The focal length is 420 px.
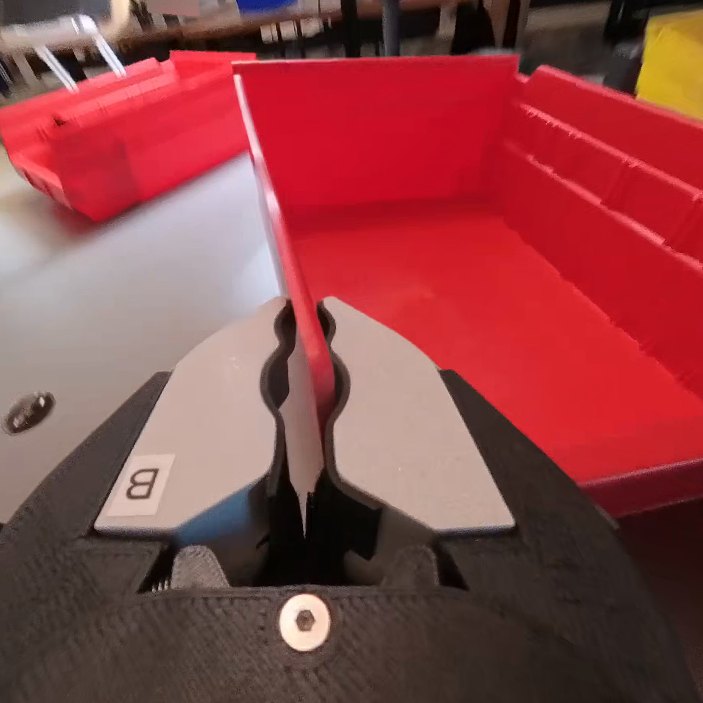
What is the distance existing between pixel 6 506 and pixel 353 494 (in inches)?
10.30

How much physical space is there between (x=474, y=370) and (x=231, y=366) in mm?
166

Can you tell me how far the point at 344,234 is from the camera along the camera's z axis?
32.0cm

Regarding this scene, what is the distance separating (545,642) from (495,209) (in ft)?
1.141

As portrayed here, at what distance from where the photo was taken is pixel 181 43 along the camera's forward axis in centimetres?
186.7

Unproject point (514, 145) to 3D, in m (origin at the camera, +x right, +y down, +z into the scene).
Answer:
(0.119, -0.155, 0.324)

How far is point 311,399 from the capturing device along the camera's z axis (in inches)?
4.90

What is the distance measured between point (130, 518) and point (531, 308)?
257 mm

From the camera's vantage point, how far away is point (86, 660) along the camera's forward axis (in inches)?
1.78

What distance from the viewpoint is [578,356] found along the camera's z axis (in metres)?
0.244

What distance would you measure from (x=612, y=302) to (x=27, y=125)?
707 millimetres

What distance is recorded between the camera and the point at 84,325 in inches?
13.22

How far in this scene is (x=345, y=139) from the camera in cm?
31.6

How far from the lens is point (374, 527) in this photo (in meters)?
0.071

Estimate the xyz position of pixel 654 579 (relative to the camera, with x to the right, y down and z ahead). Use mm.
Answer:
(119, 90, 187)

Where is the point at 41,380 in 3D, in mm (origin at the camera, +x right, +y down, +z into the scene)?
(-234, 22, 295)

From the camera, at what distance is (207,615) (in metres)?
0.050
